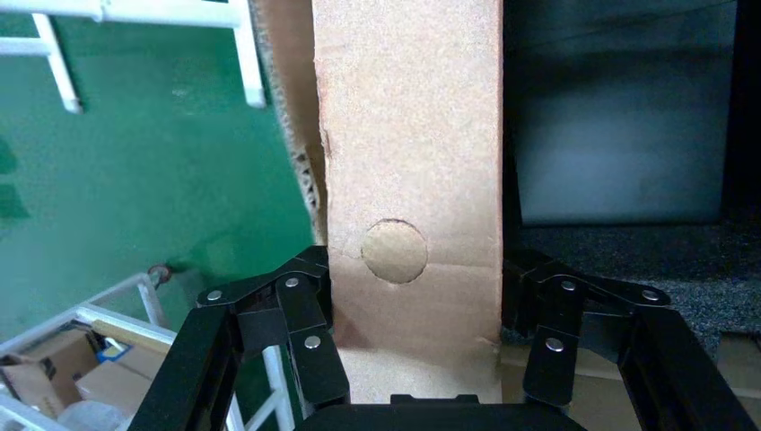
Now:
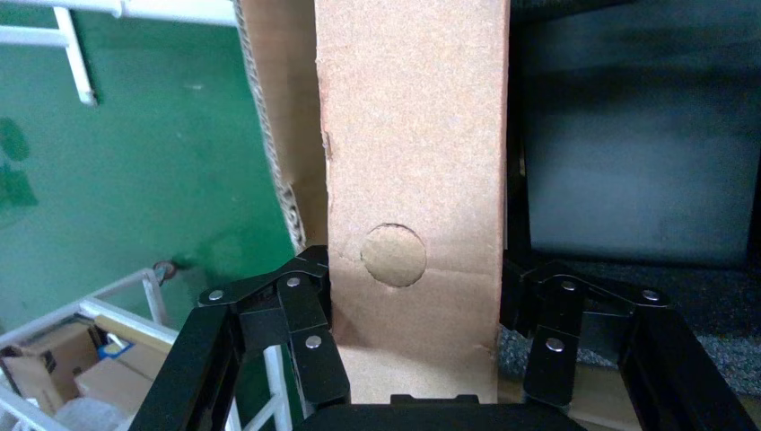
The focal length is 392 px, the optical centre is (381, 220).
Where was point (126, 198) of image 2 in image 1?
[117, 205]
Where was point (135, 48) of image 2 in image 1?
[119, 53]
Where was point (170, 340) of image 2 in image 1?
[169, 341]
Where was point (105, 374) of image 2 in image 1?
[105, 377]
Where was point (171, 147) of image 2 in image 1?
[160, 151]
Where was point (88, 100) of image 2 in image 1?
[73, 107]
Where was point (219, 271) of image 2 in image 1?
[215, 273]
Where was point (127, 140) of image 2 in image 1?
[116, 146]
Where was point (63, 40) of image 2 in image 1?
[44, 49]
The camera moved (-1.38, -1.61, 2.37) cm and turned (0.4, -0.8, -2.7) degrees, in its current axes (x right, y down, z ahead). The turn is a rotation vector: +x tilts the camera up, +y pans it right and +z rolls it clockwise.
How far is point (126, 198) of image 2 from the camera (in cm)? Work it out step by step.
Same point in image 1: (117, 205)
Lens distortion: small
With the camera's turn undone = (117, 205) rotated by (-0.4, 0.8, 2.7) degrees = (126, 196)
Disparity in y = 196 - 198 = -2 px, too small to triangulate
Depth ≈ 168.3 cm
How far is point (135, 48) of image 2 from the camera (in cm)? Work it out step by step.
Same point in image 1: (119, 53)
Lens distortion: small
With the camera's turn undone = (119, 53) rotated by (-0.4, 0.8, 2.7) degrees = (136, 46)
Disparity in y = 46 - 48 = -2 px, too small to triangulate
Depth ≈ 128.3 cm
